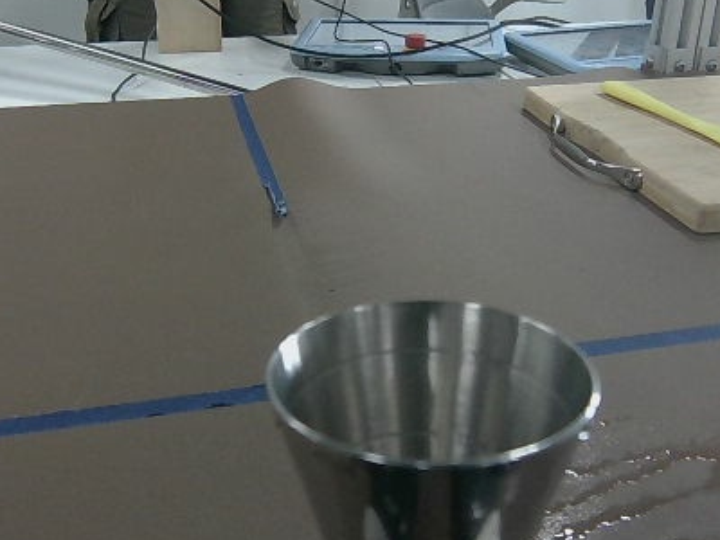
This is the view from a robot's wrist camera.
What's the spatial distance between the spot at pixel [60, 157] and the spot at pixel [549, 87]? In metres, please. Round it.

0.36 metres

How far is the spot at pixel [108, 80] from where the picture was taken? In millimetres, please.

1090 millimetres

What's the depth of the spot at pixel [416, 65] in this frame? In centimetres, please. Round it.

110 centimetres

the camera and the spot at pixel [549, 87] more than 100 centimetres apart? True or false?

false

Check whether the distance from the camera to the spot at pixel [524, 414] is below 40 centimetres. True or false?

true

